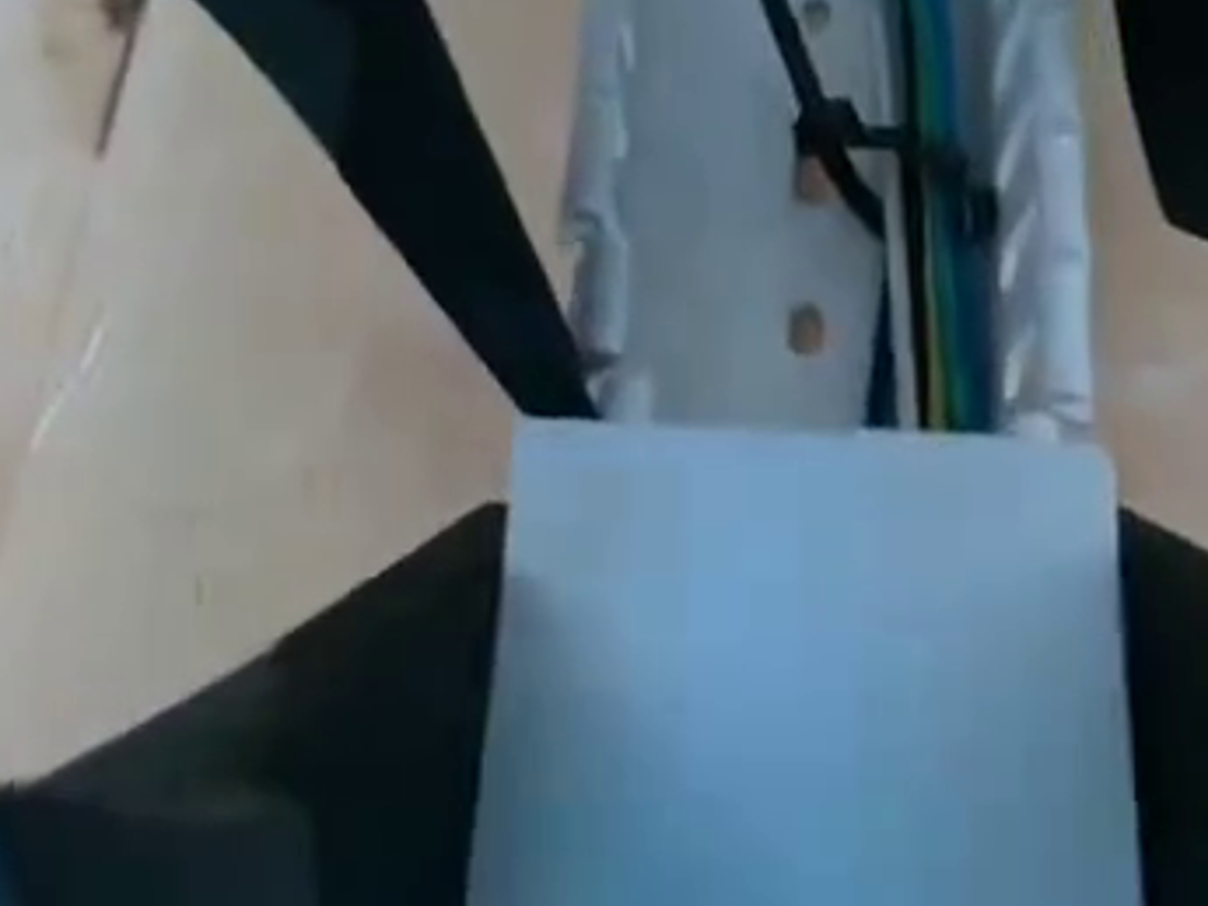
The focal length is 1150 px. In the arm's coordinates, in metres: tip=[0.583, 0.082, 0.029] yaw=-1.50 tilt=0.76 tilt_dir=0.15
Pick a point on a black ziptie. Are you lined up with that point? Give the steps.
Black ziptie: at (835, 134)
Going straight down, the gripper lands at: (794, 564)
Gap right in the image ≈ 0.008 m
Gap up in the image ≈ 0.067 m
Image right, in the arm's axes = (cos(yaw), sin(yaw)) = (cos(-1.50), sin(-1.50)) = (0.071, -0.997)
Image up, in the arm's axes = (-sin(yaw), cos(yaw)) = (0.997, 0.071)
Move = gap right × image right + gap up × image up = 0.008 × (0.071, -0.997) + 0.067 × (0.997, 0.071) = (0.067, -0.003) m
New position = tip + move = (0.583, 0.082) + (0.067, -0.003) = (0.650, 0.079) m
Length of the move = √(0.067² + (-0.003)²) = 0.067 m
Lined up (within 0.02 m)? 0.067 ≥ 0.02, so no
